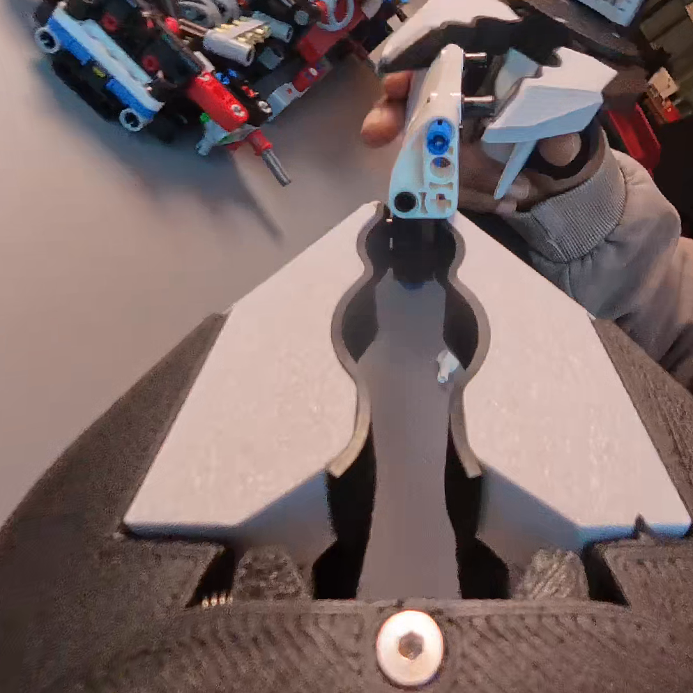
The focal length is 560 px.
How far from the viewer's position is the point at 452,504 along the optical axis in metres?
0.22

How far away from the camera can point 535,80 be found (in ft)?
0.57

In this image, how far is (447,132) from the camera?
0.11 metres

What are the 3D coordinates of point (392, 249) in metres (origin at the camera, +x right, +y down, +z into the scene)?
(0.011, -0.023, 0.127)

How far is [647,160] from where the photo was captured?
0.99 metres

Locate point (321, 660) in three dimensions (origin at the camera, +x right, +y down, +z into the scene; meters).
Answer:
(-0.001, 0.027, 0.055)

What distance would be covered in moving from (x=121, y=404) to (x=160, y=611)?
3.2cm

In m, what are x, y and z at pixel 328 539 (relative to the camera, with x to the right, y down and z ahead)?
(-0.001, 0.024, 0.078)

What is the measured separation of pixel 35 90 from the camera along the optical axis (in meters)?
0.17

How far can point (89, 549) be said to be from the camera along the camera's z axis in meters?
0.07

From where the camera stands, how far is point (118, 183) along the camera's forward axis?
0.598ft

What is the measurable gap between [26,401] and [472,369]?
0.344ft

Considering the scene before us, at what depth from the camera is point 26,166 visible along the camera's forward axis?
6.42 inches

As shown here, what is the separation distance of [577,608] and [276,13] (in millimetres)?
236

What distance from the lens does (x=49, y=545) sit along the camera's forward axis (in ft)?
0.23
